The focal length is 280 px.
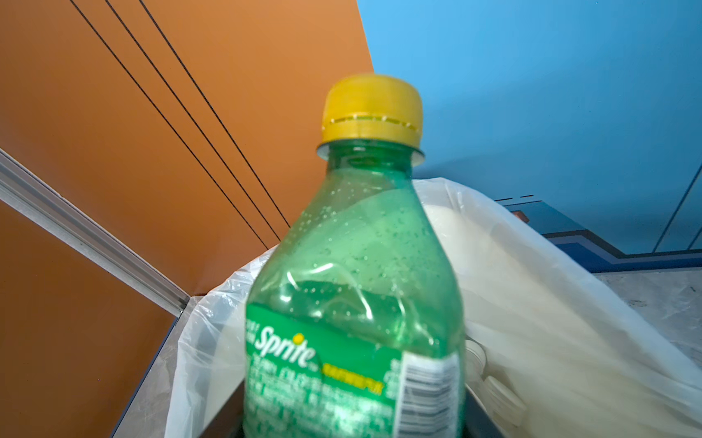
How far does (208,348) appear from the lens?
7.98 inches

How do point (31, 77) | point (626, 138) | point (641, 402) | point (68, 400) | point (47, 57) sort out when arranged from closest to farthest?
point (641, 402) → point (626, 138) → point (47, 57) → point (31, 77) → point (68, 400)

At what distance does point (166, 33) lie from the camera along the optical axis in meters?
0.29

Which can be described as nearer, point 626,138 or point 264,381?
point 264,381

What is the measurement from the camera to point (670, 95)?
0.856 feet

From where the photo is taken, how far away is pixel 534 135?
1.002 feet

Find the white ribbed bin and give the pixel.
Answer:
(521, 277)

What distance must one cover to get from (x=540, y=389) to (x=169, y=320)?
2.565 feet

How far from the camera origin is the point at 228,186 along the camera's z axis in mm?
427

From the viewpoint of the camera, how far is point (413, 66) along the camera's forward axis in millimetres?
275

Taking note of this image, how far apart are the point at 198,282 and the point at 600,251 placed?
2.558 ft

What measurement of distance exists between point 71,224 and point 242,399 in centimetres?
67.1

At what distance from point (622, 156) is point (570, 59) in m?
0.14

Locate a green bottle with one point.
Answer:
(351,298)

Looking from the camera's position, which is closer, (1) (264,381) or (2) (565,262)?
(1) (264,381)

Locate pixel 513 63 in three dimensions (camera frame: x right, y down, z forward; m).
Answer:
(0.154, -0.138, 0.260)

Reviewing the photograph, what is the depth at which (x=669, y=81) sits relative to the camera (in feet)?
0.83

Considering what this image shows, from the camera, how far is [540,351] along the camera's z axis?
18.3 centimetres

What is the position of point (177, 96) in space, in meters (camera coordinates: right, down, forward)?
(-0.210, -0.139, 0.335)
